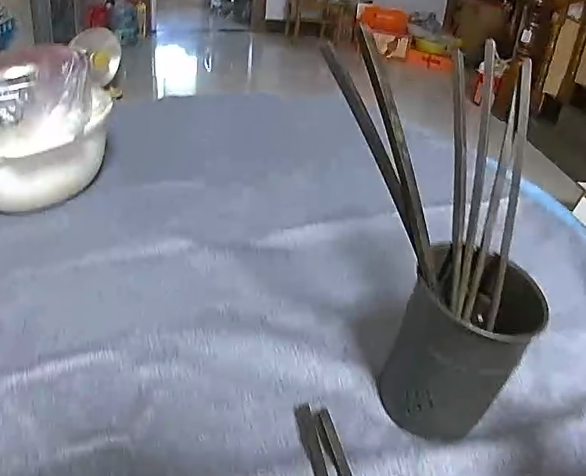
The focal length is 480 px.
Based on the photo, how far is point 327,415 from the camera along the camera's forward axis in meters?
0.270

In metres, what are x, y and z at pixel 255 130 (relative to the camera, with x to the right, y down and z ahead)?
(-0.047, -0.145, 0.628)

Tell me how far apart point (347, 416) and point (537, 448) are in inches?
5.40

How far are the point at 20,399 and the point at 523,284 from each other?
318mm

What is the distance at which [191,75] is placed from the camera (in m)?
2.935

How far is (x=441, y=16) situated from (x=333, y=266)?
4857 mm

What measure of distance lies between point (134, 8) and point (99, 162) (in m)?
3.853

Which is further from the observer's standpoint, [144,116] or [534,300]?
[144,116]

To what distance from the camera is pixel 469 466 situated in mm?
257

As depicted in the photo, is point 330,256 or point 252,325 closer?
point 252,325

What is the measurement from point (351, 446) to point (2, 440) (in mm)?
214

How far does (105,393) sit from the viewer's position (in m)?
0.270

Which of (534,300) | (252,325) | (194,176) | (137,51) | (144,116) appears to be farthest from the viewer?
(137,51)

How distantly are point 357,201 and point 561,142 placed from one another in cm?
265.4

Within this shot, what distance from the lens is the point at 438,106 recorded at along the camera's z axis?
9.702ft

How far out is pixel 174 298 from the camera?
348 millimetres

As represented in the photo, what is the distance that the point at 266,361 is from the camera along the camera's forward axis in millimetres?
307

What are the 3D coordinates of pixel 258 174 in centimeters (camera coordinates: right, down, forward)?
(-3.7, -7.0, 52.2)

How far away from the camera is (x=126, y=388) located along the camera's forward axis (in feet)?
0.905

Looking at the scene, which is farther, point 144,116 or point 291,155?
point 144,116

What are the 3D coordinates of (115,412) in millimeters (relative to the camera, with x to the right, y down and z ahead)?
(-107, 101, 260)

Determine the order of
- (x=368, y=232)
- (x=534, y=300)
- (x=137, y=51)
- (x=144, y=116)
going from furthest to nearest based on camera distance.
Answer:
(x=137, y=51)
(x=144, y=116)
(x=368, y=232)
(x=534, y=300)

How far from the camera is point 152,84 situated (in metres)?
2.738
